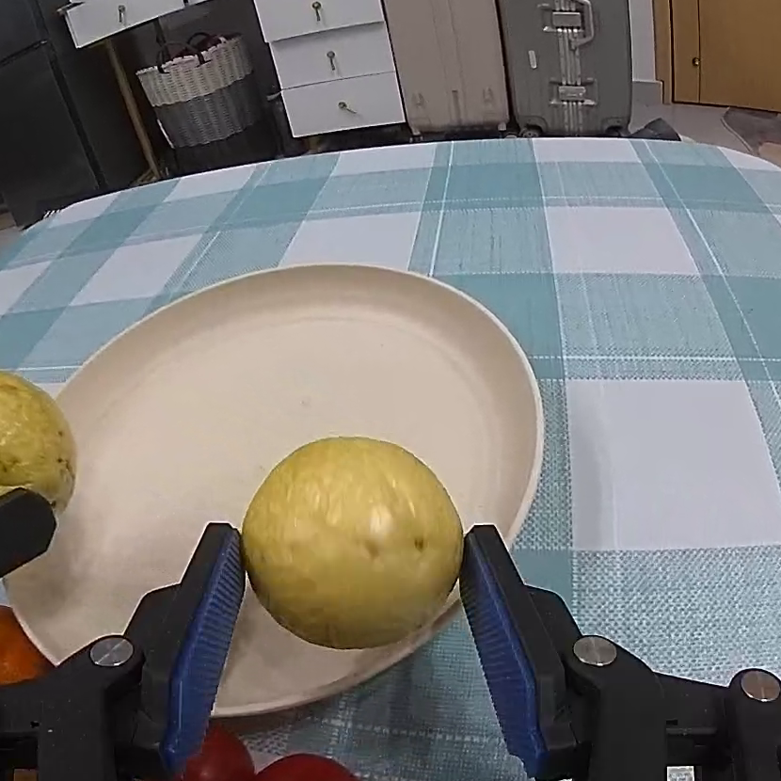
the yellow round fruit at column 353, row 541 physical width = 4.4 centimeters
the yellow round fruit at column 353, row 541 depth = 10.2 centimeters
